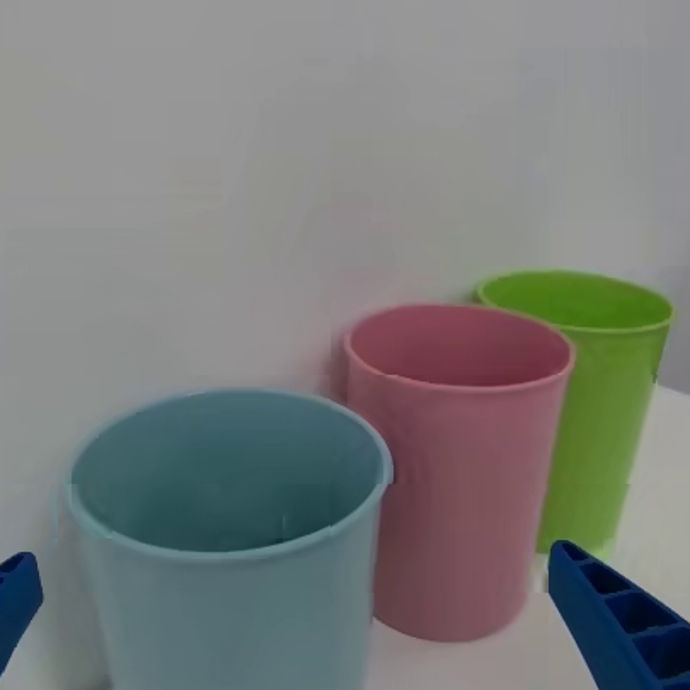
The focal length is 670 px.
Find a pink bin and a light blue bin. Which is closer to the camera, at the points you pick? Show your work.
Pink bin: at (455, 477), depth ≈ 45.7 cm
Light blue bin: at (218, 649), depth ≈ 30.2 cm
Compare the depths: 30.2 < 45.7
Closer: light blue bin
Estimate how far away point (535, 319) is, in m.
0.524
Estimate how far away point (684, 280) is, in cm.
91.5
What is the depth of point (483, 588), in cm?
49.9
